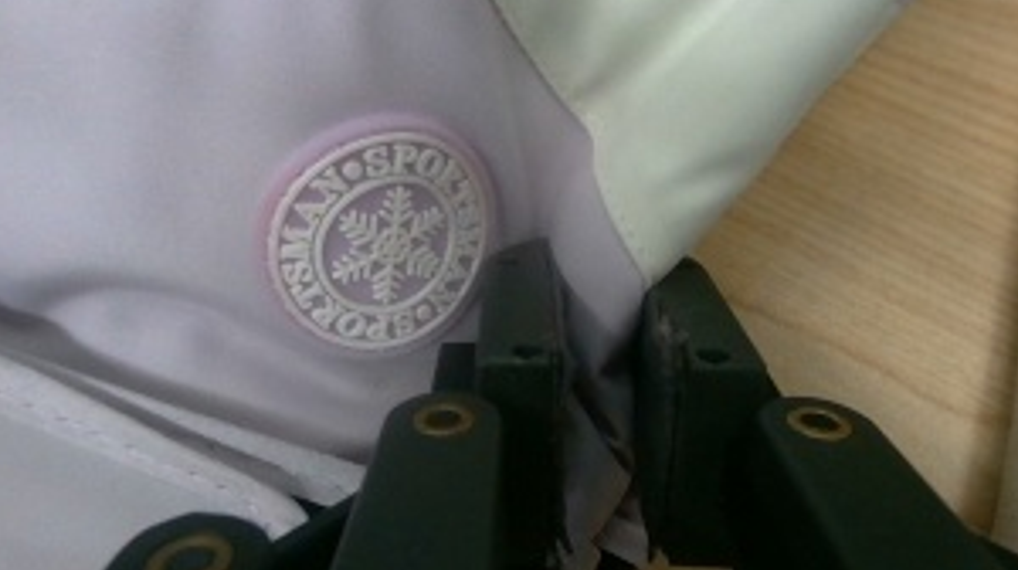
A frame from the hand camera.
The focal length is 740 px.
Tell me how far it is between the glove at <317, 79> and the round snowflake badge at <378, 222>.
-> 0.017 meters
What gripper opening do I need for the round snowflake badge?
-> 0.026 meters
What distance separates the glove from the camera?
[A] 0.019 meters
[B] 0.040 meters
[C] 0.081 meters
-> C
